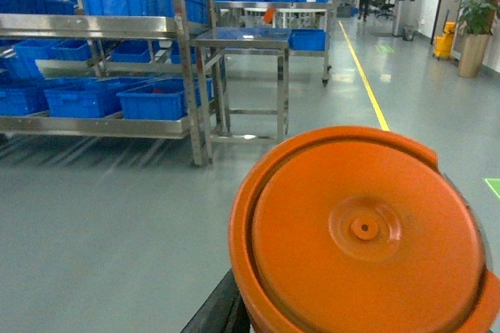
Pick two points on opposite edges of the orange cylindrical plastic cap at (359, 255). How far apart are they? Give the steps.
Real span ≈ 4.5 cm
Endpoints: (242, 295), (472, 217)
Span in the image = √((472 − 242)² + (295 − 217)²) = 243 px
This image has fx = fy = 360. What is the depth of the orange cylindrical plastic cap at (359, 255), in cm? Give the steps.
Depth = focal length × real span ÷ span in the image = 360 × 4.5 ÷ 243 = 6.7 cm
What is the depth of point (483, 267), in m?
0.066
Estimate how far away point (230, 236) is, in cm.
6.7
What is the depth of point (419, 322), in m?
0.062
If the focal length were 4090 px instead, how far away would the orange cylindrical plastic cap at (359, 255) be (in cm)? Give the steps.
Depth = focal length × real span ÷ span in the image = 4090 × 4.5 ÷ 243 = 75.7 cm
